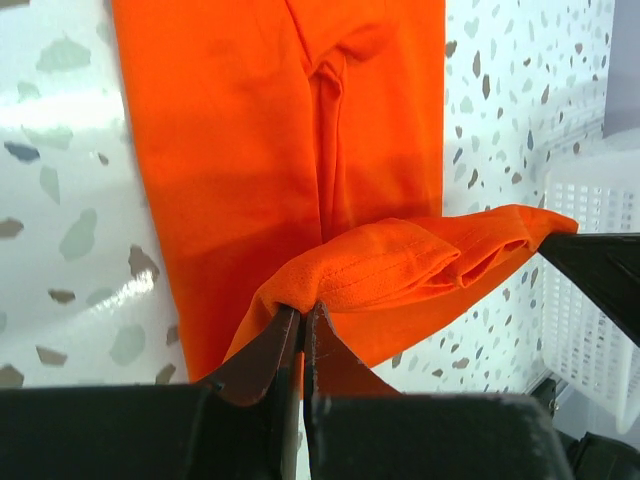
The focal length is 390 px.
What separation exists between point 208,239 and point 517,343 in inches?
16.66

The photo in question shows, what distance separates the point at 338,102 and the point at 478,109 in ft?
0.571

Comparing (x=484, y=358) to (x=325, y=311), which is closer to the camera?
(x=325, y=311)

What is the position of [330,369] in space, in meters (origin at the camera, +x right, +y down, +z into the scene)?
(0.001, 0.027, 0.082)

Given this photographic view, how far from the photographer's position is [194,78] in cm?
18.0

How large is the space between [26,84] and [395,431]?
0.190 metres

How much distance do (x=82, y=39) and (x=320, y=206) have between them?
0.136m

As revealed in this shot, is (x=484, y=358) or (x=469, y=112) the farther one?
(x=484, y=358)

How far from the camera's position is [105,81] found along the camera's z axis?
16.8 cm

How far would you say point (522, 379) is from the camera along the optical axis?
1.645ft

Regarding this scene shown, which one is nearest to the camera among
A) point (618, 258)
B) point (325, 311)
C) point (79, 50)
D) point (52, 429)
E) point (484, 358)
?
point (52, 429)

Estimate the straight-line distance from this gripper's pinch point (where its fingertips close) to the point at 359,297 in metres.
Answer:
0.021

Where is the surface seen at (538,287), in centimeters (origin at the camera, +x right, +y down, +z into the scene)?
(26.5, 5.5, 48.3)

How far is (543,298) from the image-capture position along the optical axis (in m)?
0.497

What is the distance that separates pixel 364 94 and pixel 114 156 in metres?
0.146

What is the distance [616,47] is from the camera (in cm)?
50.5

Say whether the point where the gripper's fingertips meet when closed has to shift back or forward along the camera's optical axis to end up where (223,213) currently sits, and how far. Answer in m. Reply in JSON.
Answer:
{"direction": "forward", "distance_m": 0.049}

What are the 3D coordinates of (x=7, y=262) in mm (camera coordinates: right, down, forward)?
(-131, 8, 158)

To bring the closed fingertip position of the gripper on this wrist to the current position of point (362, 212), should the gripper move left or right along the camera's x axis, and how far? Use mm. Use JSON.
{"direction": "right", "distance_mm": 31}

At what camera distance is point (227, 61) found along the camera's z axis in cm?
18.6

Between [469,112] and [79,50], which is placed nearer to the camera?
[79,50]

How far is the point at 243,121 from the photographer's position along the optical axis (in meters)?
0.195

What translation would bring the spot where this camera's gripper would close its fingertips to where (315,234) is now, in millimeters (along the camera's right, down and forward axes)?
(2, -29, 77)

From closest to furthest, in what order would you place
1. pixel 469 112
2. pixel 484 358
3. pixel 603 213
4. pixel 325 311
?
1. pixel 325 311
2. pixel 469 112
3. pixel 603 213
4. pixel 484 358

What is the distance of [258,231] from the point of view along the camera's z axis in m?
0.208

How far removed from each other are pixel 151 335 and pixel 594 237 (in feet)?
0.814

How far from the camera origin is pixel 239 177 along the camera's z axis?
0.651 ft
